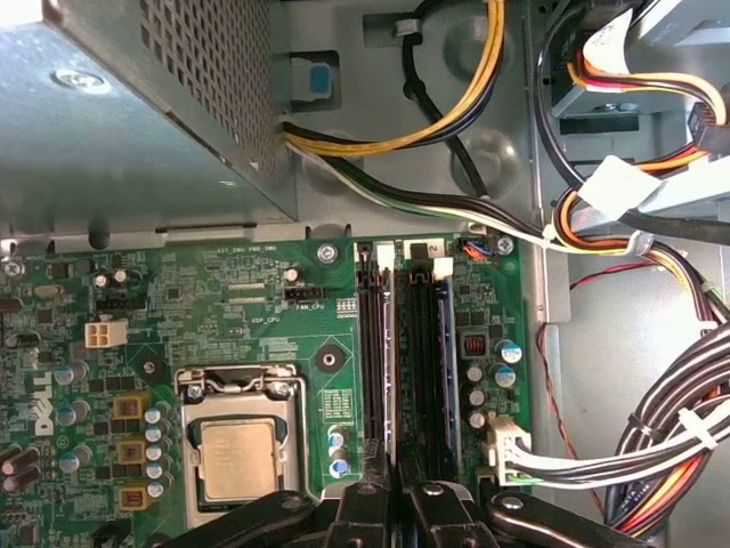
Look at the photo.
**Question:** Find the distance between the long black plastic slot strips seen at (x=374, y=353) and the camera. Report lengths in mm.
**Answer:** ~171 millimetres.

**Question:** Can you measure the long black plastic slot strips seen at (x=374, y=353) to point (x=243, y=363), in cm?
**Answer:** ~5.6 centimetres.

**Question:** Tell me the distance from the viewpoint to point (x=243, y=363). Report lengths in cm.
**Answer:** ~18.7 centimetres.

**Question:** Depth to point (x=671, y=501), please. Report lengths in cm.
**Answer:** ~13.2 centimetres.

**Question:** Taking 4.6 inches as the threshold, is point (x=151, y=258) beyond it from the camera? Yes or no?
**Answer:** Yes.

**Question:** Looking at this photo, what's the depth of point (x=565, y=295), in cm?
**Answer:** ~19.1 centimetres.

